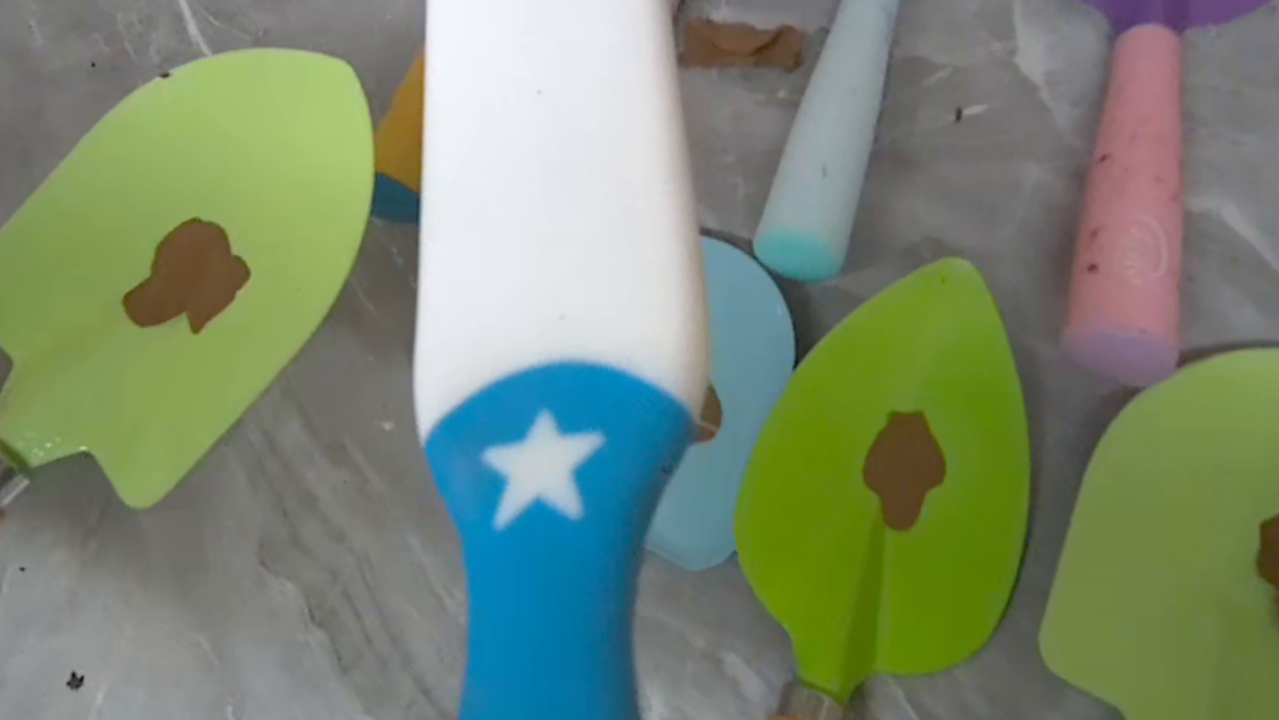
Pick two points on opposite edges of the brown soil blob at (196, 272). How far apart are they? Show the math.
Actual size: about 2.4 cm
Opposite edges: (157, 325), (226, 233)
Size in the image = sqrt((226 - 157)^2 + (325 - 233)^2) = 115 px
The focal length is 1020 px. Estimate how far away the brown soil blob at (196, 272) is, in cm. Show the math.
Depth = focal length * actual size / size in the image = 1020 * 2.4 / 115 = 21.3 cm
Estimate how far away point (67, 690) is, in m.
0.326
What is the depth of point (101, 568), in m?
0.339
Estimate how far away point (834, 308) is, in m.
0.302
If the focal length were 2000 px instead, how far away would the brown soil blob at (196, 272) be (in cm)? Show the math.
Depth = focal length * actual size / size in the image = 2000 * 2.4 / 115 = 41.7 cm
